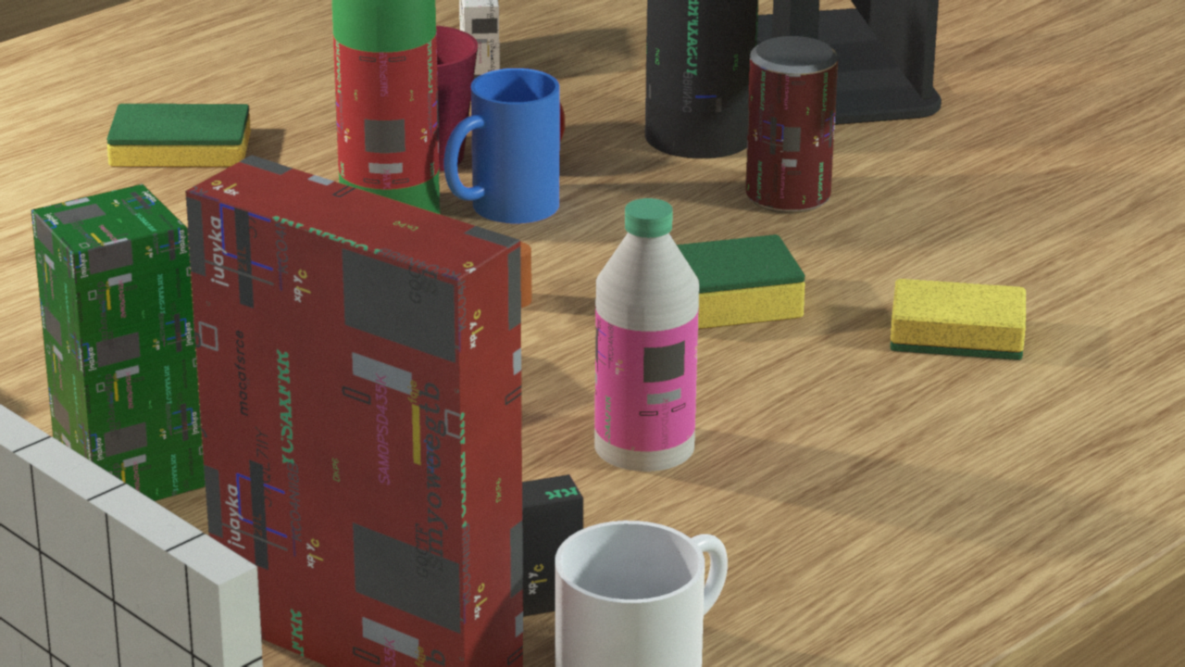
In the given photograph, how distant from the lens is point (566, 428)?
1.907 meters

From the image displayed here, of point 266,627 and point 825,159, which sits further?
point 825,159

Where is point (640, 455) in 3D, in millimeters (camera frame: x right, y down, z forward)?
(31, 79, 1854)

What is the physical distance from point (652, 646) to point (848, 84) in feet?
2.913

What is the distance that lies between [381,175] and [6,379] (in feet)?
1.089

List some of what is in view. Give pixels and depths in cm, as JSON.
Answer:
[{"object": "box", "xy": [121, 337], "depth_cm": 175.8}, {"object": "mug", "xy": [634, 574], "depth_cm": 167.3}]

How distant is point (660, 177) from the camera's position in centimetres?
224.7

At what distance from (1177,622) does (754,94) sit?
3.567 feet

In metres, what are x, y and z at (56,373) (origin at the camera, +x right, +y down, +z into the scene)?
(-0.338, 0.025, 1.806)

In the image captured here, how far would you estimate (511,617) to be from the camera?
1626 mm

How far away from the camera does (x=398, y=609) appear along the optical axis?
161.0 cm

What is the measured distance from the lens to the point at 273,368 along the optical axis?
5.212 ft

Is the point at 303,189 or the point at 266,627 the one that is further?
the point at 266,627

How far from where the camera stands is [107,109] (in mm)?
2353

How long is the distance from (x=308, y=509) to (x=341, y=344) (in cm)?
11.9

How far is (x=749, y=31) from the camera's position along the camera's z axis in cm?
224.5

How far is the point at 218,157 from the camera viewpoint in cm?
225.2

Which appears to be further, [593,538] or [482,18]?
[482,18]
